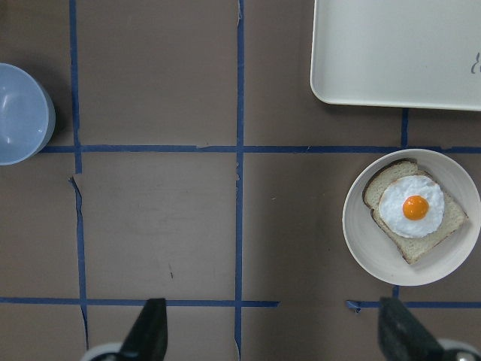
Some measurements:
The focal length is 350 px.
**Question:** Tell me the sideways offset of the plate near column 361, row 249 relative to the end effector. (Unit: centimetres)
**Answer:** Right by 16.0 cm.

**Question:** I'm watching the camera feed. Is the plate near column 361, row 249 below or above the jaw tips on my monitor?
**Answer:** Above.

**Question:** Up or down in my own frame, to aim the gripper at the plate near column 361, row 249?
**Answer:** Down.

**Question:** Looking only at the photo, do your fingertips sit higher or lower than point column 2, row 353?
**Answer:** Higher.

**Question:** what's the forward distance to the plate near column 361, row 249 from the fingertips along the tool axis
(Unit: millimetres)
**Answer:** 349 mm.

